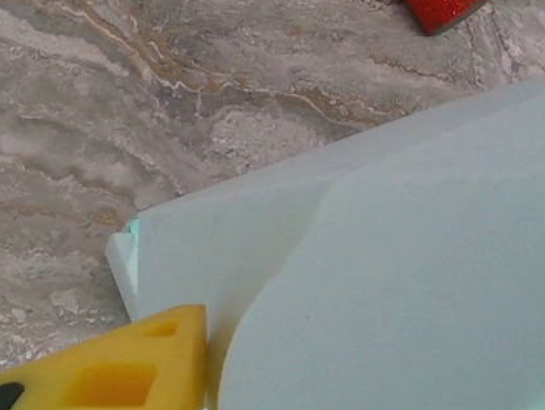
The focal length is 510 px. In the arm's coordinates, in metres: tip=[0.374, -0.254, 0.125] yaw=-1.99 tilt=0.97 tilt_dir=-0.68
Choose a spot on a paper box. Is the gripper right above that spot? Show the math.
Paper box: at (432, 270)
Where the gripper would land: (236, 334)
Error right in the image ≈ 0.010 m
Error up in the image ≈ 0.004 m
Image right, in the arm's axes = (cos(yaw), sin(yaw)) = (cos(-1.99), sin(-1.99)) = (-0.407, -0.913)
Image up, in the arm's axes = (-sin(yaw), cos(yaw)) = (0.913, -0.407)
Move = error right × image right + error up × image up = 0.010 × (-0.407, -0.913) + 0.004 × (0.913, -0.407) = (0.000, -0.011) m
Goal = tip + move = (0.374, -0.254) + (0.000, -0.011) = (0.374, -0.265) m
Distance to move = √(0.000² + (-0.011)²) = 0.011 m
Lined up (within 0.02 m)? 0.011 < 0.02, so yes
